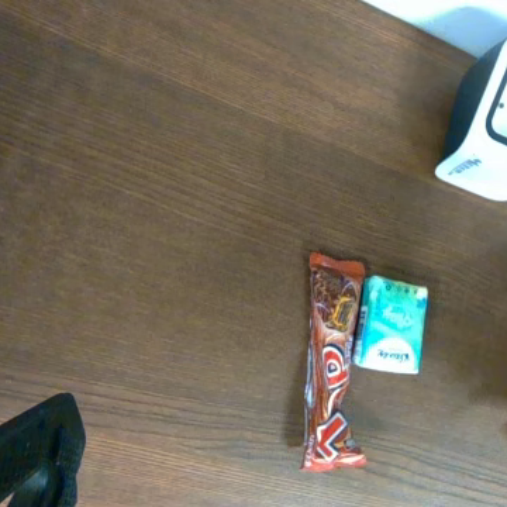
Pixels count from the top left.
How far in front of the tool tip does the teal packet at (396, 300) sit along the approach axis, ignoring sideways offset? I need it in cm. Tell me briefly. That'd be 25.5 cm.
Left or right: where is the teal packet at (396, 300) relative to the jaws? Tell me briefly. Right.
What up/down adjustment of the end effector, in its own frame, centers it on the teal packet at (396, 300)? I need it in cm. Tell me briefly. Shift 13.0 cm down.
